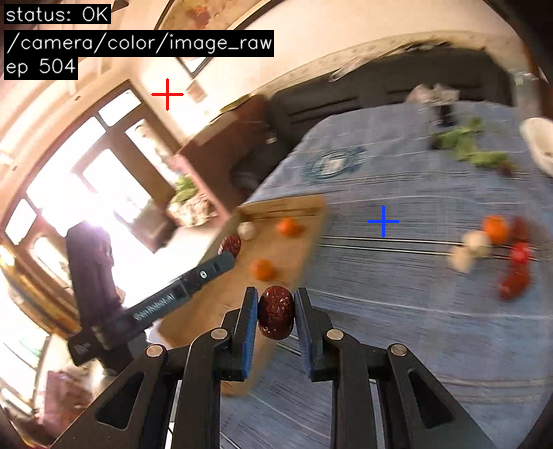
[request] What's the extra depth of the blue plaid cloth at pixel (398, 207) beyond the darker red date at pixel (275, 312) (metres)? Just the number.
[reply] 0.16
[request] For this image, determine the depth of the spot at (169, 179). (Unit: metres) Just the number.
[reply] 3.09
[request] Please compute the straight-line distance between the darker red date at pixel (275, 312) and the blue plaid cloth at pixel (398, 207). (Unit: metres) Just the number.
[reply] 0.25
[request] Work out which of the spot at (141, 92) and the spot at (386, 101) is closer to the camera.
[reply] spot at (386, 101)
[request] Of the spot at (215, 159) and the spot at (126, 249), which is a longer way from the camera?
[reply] spot at (126, 249)
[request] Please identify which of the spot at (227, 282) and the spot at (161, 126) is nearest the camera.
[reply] spot at (227, 282)
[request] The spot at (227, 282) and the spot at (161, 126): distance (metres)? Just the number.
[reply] 3.59
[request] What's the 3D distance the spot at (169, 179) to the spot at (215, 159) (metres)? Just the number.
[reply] 2.05
